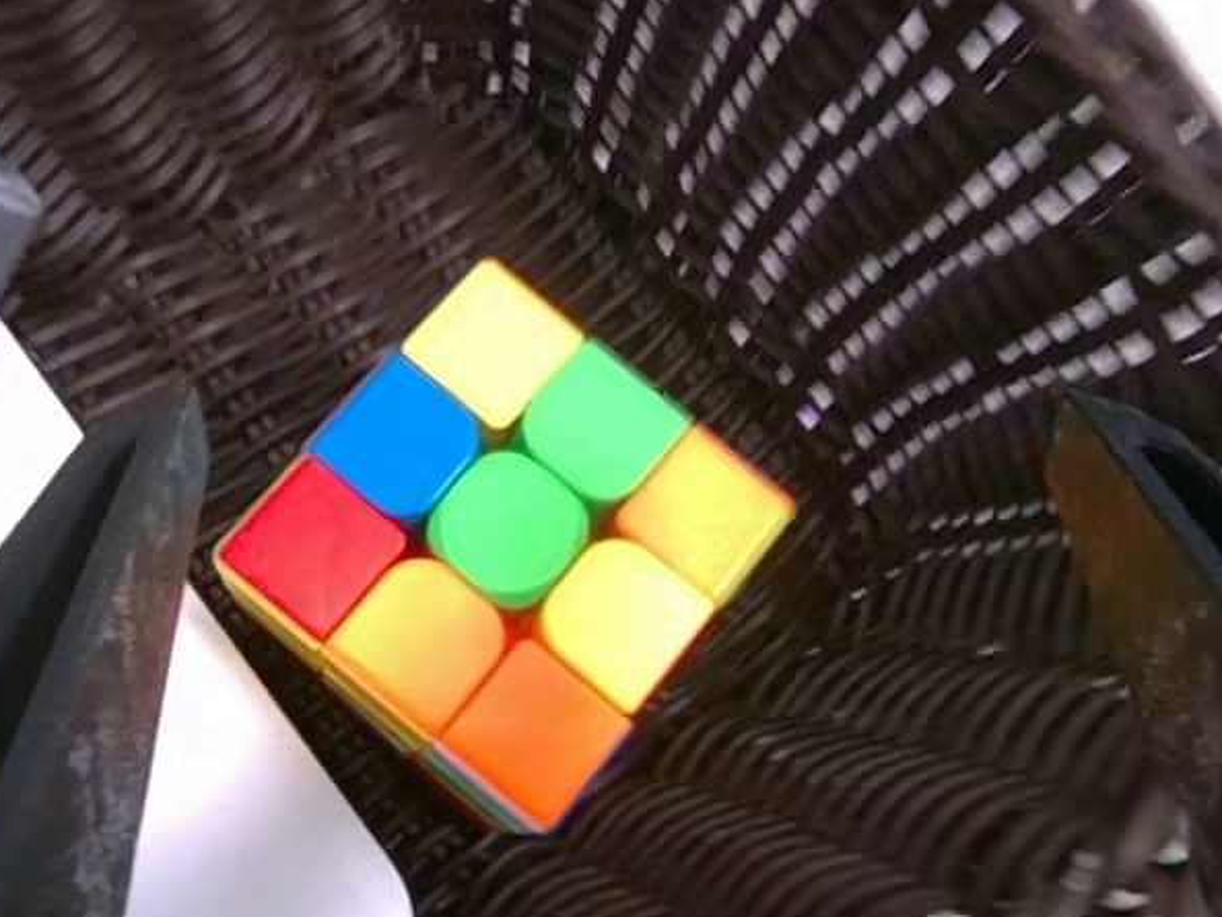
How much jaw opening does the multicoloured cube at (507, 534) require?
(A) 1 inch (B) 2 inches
(B)
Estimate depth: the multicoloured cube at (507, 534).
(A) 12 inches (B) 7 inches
(B)
